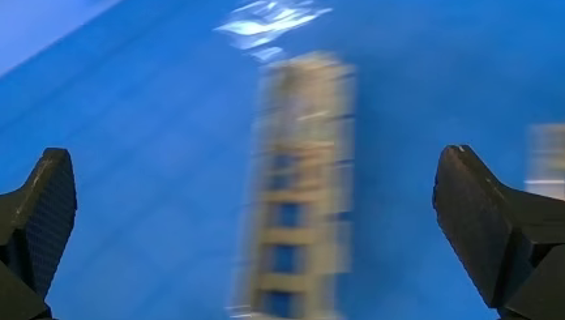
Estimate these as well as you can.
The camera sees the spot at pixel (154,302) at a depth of 23.0 cm.
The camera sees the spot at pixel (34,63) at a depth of 31.6 cm.
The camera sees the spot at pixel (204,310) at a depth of 22.8 cm.
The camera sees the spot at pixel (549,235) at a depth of 11.9 cm.
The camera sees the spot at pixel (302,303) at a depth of 22.8 cm.
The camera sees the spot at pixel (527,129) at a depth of 28.3 cm.
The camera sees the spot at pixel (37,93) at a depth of 30.2 cm.
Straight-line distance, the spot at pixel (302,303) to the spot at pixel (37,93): 18.6 cm.
